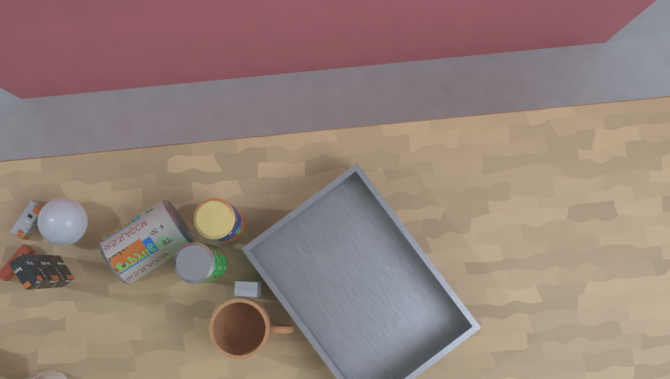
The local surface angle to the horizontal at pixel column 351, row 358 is 0 degrees.
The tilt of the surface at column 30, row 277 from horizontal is 1 degree.
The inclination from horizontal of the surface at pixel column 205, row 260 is 0 degrees.
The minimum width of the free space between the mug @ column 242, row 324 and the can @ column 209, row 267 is 4 cm.
